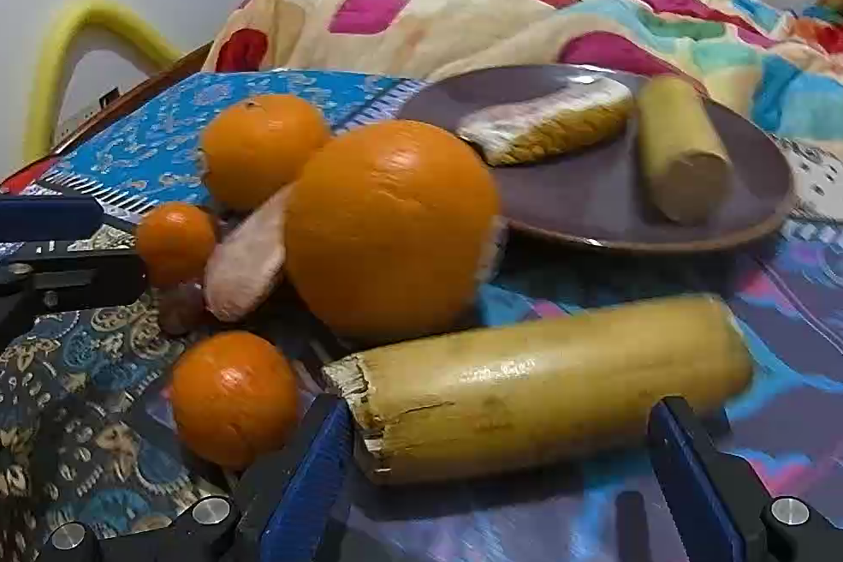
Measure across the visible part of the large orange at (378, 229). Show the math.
True span ≈ 5.7 cm
Edges: (286, 216), (490, 245)
Span in the image = √((490 - 286)² + (245 - 216)²) = 206 px
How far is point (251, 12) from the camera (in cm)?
63.9
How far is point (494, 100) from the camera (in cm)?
29.2
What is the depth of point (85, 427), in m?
0.127
